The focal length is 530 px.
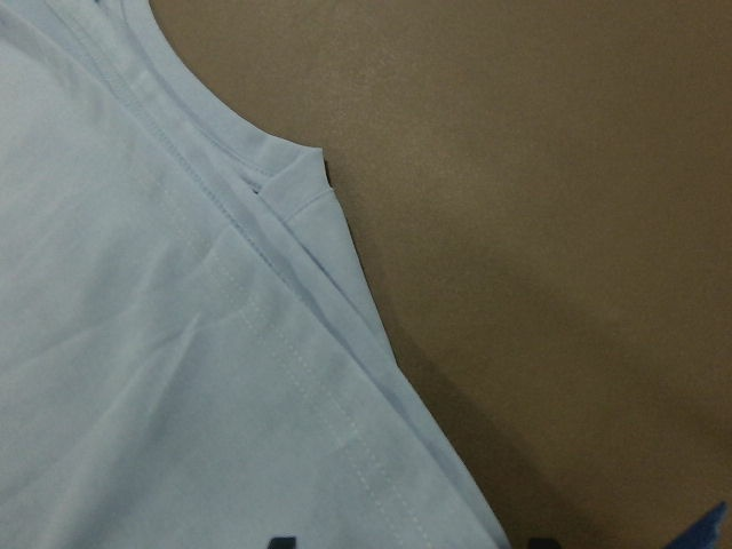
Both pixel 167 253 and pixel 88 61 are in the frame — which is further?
pixel 88 61

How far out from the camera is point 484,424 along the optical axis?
0.163 m

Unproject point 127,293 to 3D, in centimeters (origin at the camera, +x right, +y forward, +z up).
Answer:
(-9.6, 21.1, -0.8)

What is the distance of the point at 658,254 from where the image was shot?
16.6 centimetres

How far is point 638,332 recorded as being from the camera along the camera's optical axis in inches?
6.30

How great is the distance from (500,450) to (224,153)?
156mm

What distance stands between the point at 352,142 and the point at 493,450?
0.123 metres

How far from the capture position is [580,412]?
157 mm

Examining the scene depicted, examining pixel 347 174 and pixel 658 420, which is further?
pixel 347 174

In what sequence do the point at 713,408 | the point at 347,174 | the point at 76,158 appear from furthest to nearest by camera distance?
the point at 76,158
the point at 347,174
the point at 713,408

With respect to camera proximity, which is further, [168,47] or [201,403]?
[168,47]

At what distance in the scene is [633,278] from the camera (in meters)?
0.165

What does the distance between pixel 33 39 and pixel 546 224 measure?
27.6cm

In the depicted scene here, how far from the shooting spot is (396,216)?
193mm

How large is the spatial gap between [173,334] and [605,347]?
5.95 inches

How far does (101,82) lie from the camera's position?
0.829ft

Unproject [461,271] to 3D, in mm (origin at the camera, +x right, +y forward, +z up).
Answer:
(32, 180, 0)

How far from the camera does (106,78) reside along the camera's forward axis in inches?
9.95

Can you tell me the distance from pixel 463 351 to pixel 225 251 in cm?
9.9

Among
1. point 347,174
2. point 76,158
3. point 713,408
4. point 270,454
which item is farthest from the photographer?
point 76,158

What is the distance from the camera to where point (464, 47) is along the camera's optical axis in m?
0.208

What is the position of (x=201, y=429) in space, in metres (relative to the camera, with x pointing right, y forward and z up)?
(-0.058, 0.185, -0.055)

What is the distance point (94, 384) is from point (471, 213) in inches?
6.12
